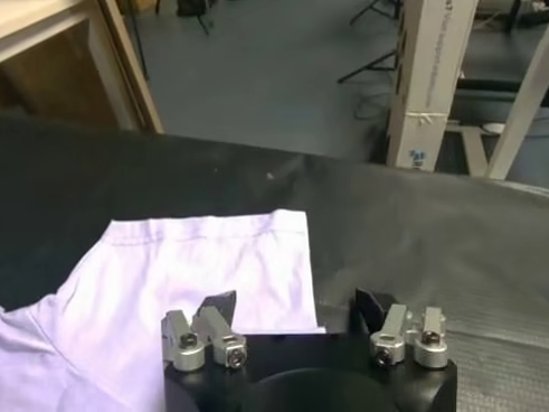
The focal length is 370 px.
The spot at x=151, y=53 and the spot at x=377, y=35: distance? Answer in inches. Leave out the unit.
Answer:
64.1
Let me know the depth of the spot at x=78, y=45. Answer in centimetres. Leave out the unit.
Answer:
96.3
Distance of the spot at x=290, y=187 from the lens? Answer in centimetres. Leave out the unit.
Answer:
30.4
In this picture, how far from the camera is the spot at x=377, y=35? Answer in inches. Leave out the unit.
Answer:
102.5
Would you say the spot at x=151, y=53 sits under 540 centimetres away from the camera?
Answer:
Yep
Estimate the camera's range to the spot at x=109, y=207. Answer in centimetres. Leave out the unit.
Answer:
30.3
